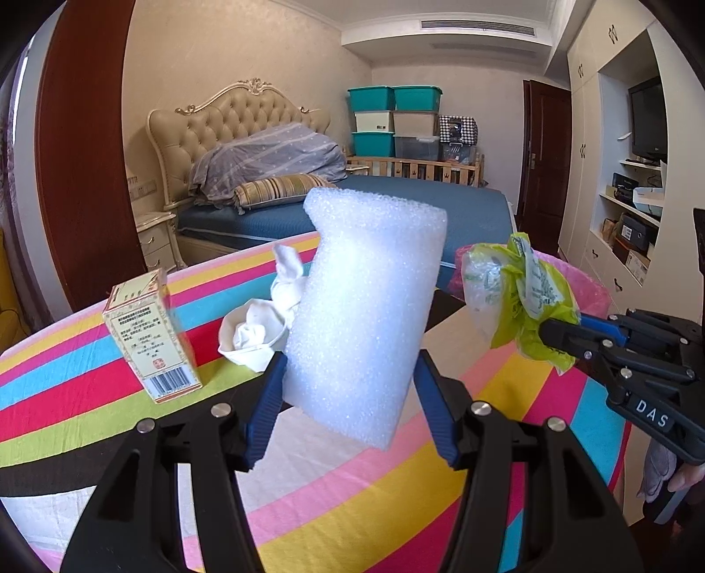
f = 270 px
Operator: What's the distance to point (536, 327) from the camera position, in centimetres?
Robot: 14.8 centimetres
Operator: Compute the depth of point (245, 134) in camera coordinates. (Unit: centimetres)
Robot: 185.4 centimetres
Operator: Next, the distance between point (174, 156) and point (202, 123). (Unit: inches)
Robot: 13.7 inches
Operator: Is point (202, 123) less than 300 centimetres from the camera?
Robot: yes
